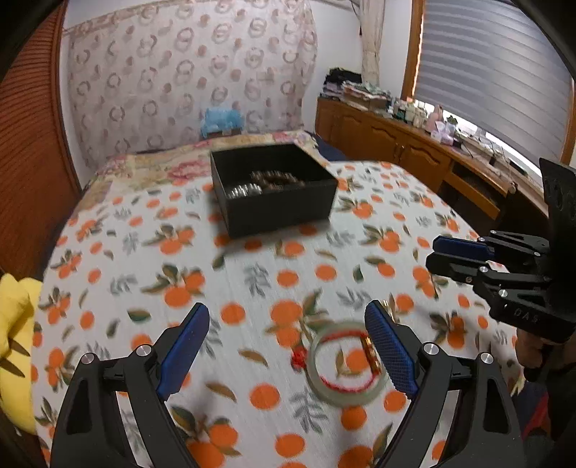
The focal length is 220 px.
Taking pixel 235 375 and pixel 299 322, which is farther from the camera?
pixel 299 322

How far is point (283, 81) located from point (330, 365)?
2217 mm

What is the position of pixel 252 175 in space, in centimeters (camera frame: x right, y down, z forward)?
(-4.8, -9.7, 29.4)

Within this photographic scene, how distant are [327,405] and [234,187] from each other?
29.1cm

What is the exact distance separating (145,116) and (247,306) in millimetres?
2056

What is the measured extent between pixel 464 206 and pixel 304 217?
1562 millimetres

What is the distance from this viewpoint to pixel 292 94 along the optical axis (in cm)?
177.2

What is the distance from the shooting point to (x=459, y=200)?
1.19 m

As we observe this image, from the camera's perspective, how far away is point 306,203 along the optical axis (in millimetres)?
241

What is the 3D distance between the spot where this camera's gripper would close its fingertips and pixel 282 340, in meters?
0.05

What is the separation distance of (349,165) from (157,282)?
38.3cm

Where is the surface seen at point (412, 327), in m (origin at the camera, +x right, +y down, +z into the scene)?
(0.120, 0.079, 0.178)

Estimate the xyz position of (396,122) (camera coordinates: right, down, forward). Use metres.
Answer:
(0.797, -0.894, 1.302)

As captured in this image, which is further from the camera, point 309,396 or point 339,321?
point 339,321

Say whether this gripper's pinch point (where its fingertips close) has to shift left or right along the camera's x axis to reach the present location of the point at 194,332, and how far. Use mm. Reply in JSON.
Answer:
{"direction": "left", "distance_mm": 43}

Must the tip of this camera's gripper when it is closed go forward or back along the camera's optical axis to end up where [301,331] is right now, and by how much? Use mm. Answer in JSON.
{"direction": "forward", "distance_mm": 42}

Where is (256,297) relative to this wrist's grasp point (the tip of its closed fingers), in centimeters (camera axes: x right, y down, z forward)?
(-2.8, 1.2, 6.0)

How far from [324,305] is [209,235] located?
5.73 inches

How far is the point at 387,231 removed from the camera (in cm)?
27.5

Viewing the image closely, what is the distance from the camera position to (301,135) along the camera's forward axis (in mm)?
1370

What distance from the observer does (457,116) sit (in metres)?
1.11

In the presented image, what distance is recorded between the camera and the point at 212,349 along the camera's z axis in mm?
152

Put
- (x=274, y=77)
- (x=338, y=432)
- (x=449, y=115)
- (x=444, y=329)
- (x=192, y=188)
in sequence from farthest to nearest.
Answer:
(x=274, y=77) → (x=449, y=115) → (x=192, y=188) → (x=444, y=329) → (x=338, y=432)

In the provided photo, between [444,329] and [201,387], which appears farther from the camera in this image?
[444,329]

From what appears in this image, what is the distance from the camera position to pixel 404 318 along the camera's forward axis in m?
0.18

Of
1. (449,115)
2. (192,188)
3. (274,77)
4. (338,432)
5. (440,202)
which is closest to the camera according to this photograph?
(338,432)

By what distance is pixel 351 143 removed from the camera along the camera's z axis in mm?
1737
